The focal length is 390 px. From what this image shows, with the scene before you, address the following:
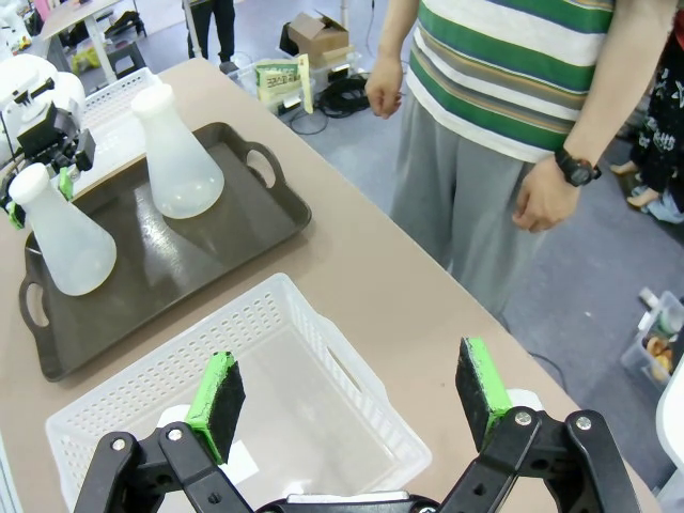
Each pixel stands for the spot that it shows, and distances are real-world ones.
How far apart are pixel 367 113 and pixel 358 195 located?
1710 millimetres

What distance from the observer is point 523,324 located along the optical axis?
4.180 ft

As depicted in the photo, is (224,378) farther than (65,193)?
No

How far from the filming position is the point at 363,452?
0.331 metres

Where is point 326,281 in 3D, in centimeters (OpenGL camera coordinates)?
(-1.8, -1.9, -43.7)

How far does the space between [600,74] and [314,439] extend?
53.2 cm

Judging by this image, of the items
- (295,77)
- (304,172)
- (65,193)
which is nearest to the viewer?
(65,193)

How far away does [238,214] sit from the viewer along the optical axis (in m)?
0.497

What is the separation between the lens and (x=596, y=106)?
0.381m

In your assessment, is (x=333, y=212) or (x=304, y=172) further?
(x=304, y=172)

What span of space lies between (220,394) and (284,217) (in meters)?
0.396

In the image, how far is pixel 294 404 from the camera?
0.360 metres

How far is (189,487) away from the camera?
2.69 inches

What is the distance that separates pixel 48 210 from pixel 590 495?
0.482m

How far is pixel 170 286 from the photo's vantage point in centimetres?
43.8

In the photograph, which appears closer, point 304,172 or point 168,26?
point 304,172

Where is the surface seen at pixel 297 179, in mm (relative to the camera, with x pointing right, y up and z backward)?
(-63, 121, -534)

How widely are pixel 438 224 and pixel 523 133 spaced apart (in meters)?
0.333

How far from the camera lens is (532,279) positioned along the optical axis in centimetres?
137.1

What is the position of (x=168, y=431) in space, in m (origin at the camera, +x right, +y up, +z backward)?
(-0.045, -0.042, -0.086)

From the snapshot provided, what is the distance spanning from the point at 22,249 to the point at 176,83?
1.552 ft

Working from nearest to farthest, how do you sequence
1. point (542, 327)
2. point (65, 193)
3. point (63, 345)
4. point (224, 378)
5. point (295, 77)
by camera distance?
point (224, 378) < point (65, 193) < point (63, 345) < point (542, 327) < point (295, 77)

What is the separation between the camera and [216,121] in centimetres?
62.9
